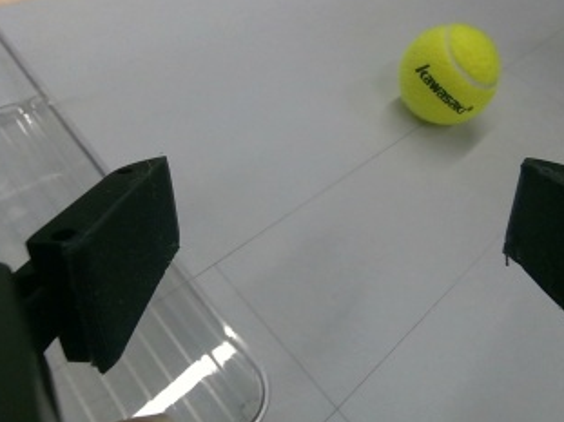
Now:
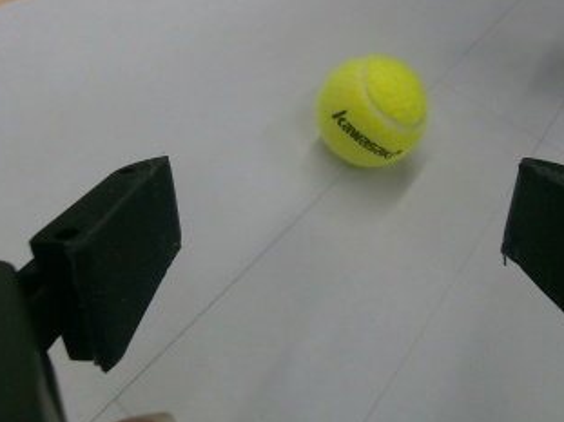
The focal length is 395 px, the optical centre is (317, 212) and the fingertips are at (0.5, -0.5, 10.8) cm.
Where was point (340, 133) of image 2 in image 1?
[420, 85]
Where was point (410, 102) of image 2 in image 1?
[487, 62]
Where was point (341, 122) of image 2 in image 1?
[423, 75]
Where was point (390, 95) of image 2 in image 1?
[470, 53]
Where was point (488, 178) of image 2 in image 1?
[547, 151]
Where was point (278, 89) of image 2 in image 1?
[361, 58]
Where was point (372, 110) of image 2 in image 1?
[452, 65]
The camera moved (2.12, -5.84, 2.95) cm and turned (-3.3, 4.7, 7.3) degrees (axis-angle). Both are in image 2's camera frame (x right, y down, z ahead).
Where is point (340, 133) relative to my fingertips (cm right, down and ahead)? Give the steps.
Same point in image 1: (420, 85)
Lens distortion: small
Corrected for the turn = (420, 85) rotated by (3.3, -4.7, -7.3) degrees = (370, 52)
Shift in y = 52 - 133 = -81 px
Pixels from centre = 52 - 212 = -160 px
Depth = (focal length × move down - pixels from centre × move ahead) / shift = (395 × (-5.84) - (-160) × 2.95) / (-81) = (-2306.8 - (-472)) / (-81) = -1834.8 / (-81) = 22.7 cm
Right of the camera = (x - centre x) × depth / focal length = (340 - 317) × 22.7 / 395 = 1.3 cm
Down from the camera = (y - centre y) × depth / focal length = (133 - 212) × 22.7 / 395 = -4.5 cm
From the fingertips = (right, down, depth) - fingertips = (1.3, -4.5, 22.7) - (0.5, -0.5, 10.8) = (0.8, -4.0, 11.9) cm
If I closed now, would that point be between the fingertips? no
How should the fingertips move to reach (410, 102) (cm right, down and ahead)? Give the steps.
Same point in image 1: (487, 62)
Lens distortion: small
Corrected for the turn = (487, 62) rotated by (3.3, -4.7, -7.3) degrees = (432, 22)
Shift in y = 22 - 102 = -80 px
Pixels from centre = 22 - 212 = -190 px
Depth = (focal length × move down - pixels from centre × move ahead) / shift = (395 × (-5.84) - (-190) × 2.95) / (-80) = (-2306.8 - (-560.5)) / (-80) = -1746.3 / (-80) = 21.8 cm
Right of the camera = (x - centre x) × depth / focal length = (410 - 317) × 21.8 / 395 = 5.1 cm
Down from the camera = (y - centre y) × depth / focal length = (102 - 212) × 21.8 / 395 = -6.1 cm
From the fingertips = (right, down, depth) - fingertips = (5.1, -6.1, 21.8) - (0.5, -0.5, 10.8) = (4.6, -5.6, 11.0) cm
If I closed now, would that point be between the fingertips? no
